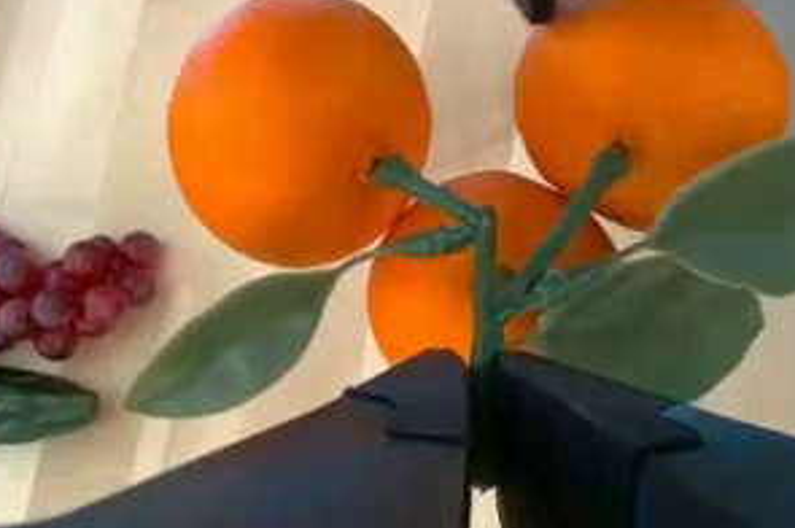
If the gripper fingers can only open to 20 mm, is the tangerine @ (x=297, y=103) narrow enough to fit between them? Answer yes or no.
no
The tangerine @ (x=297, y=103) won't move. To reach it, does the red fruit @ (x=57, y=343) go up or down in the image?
up
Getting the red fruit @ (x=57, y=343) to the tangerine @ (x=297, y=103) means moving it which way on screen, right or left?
right
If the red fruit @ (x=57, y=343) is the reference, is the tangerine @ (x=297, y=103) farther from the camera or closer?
closer
